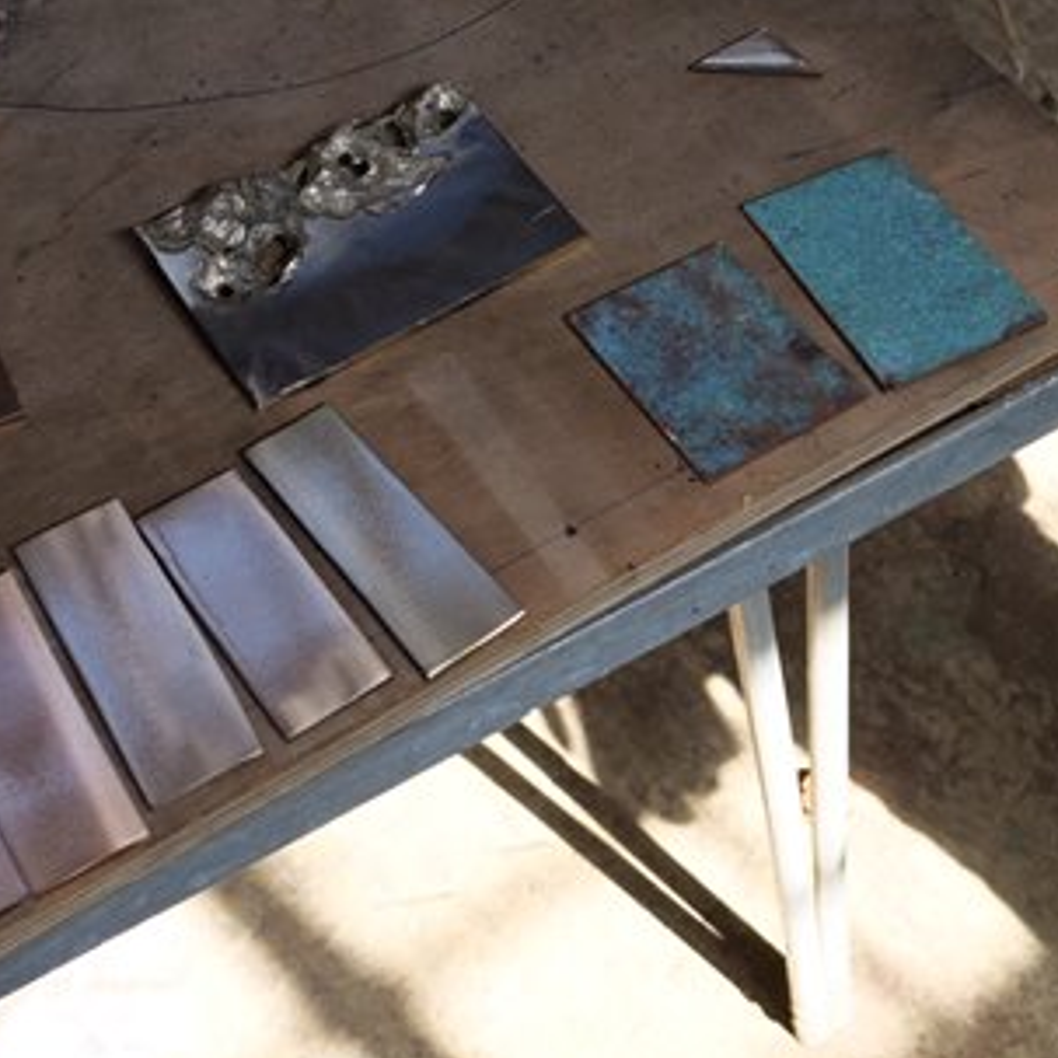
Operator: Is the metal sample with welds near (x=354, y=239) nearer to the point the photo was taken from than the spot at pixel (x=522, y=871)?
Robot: yep
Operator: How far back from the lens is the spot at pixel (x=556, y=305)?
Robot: 115.4 cm
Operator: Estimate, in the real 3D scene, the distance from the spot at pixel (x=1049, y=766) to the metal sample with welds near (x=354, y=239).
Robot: 70.8 cm
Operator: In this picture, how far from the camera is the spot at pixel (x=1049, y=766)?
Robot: 169.3 cm
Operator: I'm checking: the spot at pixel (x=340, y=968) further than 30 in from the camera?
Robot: yep
